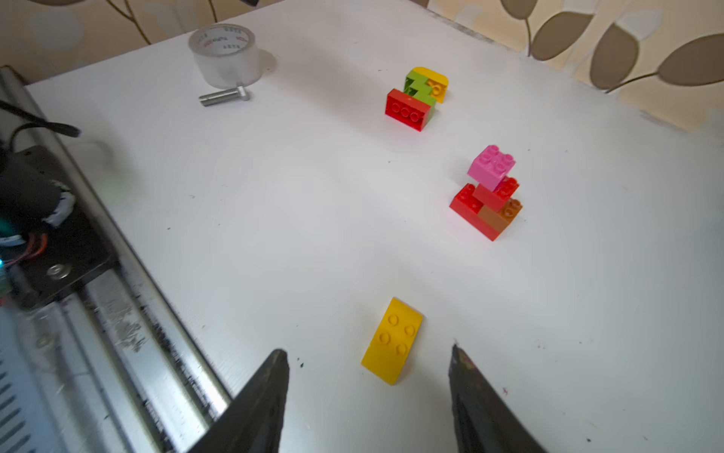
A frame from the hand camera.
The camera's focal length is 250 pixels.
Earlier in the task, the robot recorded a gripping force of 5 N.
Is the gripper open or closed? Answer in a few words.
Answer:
The gripper is open.
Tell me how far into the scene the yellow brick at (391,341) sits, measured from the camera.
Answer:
22.3 centimeters
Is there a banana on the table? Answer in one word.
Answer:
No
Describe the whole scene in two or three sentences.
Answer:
A pair of dark gripper fingers reaches over a white table with colourful toy bricks on it, some joined together and one yellow brick lying alone. A roll of tape and a small metallic cylinder sit near the far left, and metal rails with dark equipment run along the left side. Patterned fabric with brown leaf-like shapes is visible at the top.
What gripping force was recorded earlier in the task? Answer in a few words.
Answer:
5 N
